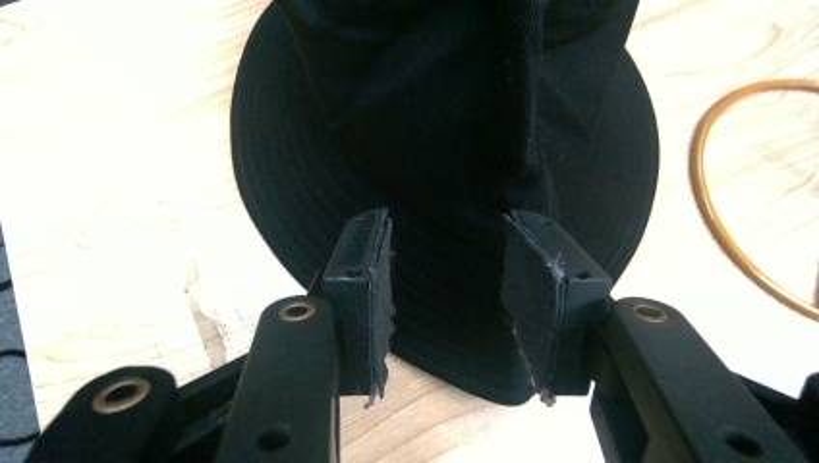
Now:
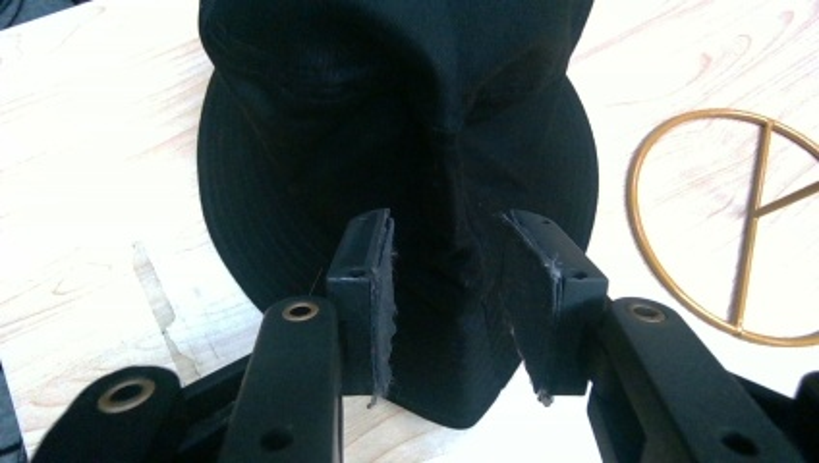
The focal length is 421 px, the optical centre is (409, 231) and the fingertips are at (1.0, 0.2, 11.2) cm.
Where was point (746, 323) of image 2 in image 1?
out of view
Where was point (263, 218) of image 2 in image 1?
[297, 175]
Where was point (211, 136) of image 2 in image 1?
[250, 72]
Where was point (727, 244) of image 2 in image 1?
[808, 222]
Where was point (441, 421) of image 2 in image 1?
[487, 396]
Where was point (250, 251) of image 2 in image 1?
[281, 208]
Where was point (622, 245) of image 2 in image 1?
[688, 219]
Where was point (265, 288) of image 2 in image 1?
[295, 247]
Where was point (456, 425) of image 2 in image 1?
[505, 401]
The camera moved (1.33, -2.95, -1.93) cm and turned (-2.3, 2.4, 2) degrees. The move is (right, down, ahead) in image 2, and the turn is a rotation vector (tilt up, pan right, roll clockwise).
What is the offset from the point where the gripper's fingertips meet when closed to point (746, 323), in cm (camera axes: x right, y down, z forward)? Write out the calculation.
Match in image 1: out of view, so can't triangulate
Depth ≈ 24.2 cm
Right of the camera ≈ 19.6 cm
Down from the camera ≈ 5.3 cm
Offset = (right, down, depth) − fingertips = (19.6, 5.3, 24.2) − (1.0, 0.2, 11.2) = (18.6, 5.1, 13.0) cm
Between the fingers? no
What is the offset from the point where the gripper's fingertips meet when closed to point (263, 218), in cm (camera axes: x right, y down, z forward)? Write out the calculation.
Match in image 1: (297, 175)
Lens distortion: small
With the camera's turn undone = (297, 175) rotated by (2.3, -2.4, -2) degrees = (275, 161)
Shift in y = 161 − 218 = -57 px
Pixels from centre = 161 − 231 = -70 px
Depth = (focal length × move down − pixels from centre × move ahead) ÷ shift = (421 × (-2.95) − (-70) × (-1.93)) ÷ (-57) = (-1241.95 − 135.1) ÷ (-57) = -1377.05 ÷ (-57) = 24.2 cm
Right of the camera = (x − centre x) × depth ÷ focal length = (263 − 409) × 24.2 ÷ 421 = -8.4 cm
Down from the camera = (y − centre y) × depth ÷ focal length = (218 − 231) × 24.2 ÷ 421 = -0.7 cm
Offset = (right, down, depth) − fingertips = (-8.4, -0.7, 24.2) − (1.0, 0.2, 11.2) = (-9.4, -0.9, 13.0) cm
Between the fingers? no
